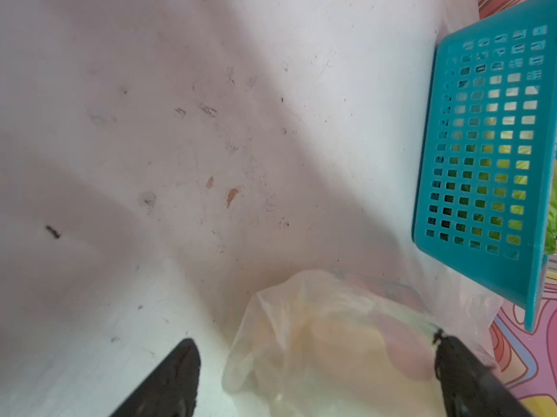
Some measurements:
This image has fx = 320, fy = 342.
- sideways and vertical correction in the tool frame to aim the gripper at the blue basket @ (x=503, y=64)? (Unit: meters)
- right 0.149 meters, then up 0.045 meters
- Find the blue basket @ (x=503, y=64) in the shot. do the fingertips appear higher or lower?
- lower
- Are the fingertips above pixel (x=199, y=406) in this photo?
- yes
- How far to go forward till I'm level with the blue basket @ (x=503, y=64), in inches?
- approximately 8.1 inches
